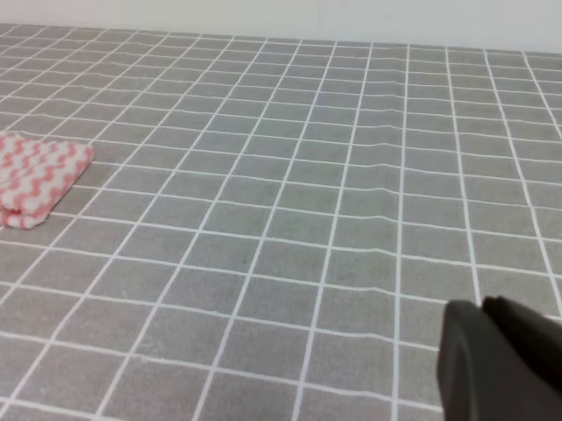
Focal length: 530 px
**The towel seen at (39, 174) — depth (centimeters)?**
approx. 41.8 centimeters

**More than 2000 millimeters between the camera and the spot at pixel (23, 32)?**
no

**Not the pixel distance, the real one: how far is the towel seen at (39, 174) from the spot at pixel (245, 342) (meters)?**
approx. 0.230 meters

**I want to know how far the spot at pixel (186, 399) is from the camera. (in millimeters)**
approx. 269 millimeters

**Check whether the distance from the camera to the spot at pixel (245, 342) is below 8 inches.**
no

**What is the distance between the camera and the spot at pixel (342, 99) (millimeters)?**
approx. 575 millimeters

